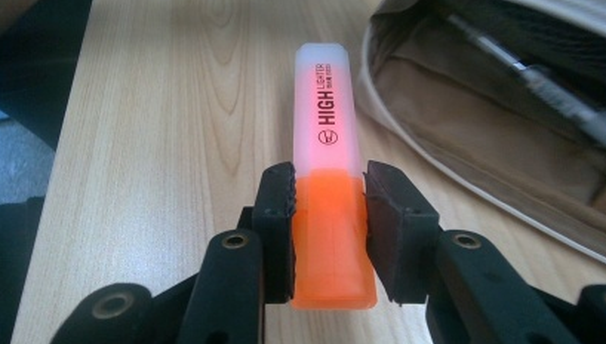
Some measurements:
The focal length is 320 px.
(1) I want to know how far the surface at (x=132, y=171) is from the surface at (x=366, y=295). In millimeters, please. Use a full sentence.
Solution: Taking depth into account, the surface at (x=132, y=171) and the surface at (x=366, y=295) are 142 millimeters apart.
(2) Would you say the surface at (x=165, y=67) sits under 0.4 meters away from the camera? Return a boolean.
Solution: True
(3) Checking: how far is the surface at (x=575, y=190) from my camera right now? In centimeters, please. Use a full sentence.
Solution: From the lens, the surface at (x=575, y=190) is about 14.2 centimeters away.
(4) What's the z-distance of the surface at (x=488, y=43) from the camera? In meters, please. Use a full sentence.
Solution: The distance between the lens and the surface at (x=488, y=43) is 0.176 meters.
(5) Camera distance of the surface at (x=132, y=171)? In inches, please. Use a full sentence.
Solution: The camera is separated from the surface at (x=132, y=171) by 6.6 inches.
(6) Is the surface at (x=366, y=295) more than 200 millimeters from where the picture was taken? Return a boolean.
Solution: False
